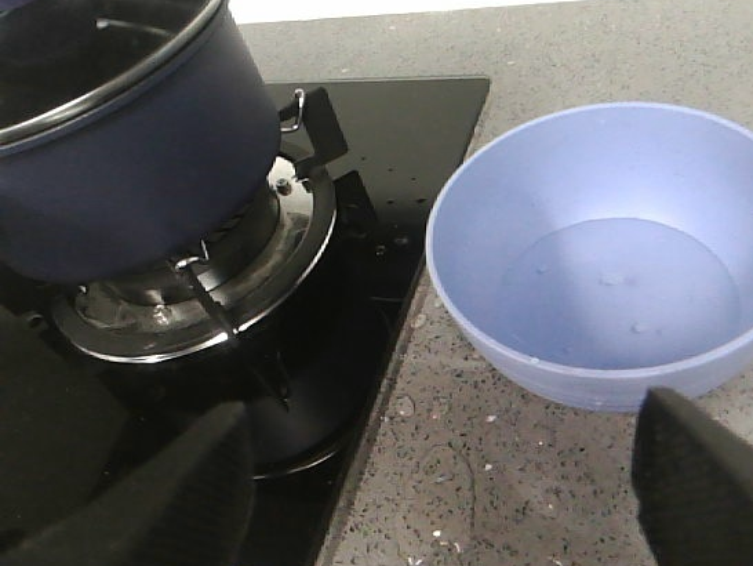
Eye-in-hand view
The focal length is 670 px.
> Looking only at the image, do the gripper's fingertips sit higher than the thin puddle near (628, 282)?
No.
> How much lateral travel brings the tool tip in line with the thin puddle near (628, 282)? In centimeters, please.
Right: 8.9cm.
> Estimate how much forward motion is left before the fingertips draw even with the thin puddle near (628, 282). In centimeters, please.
19.8cm.
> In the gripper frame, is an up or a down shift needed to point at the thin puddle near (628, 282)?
Down.
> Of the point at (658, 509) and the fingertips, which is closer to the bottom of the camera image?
The point at (658, 509).
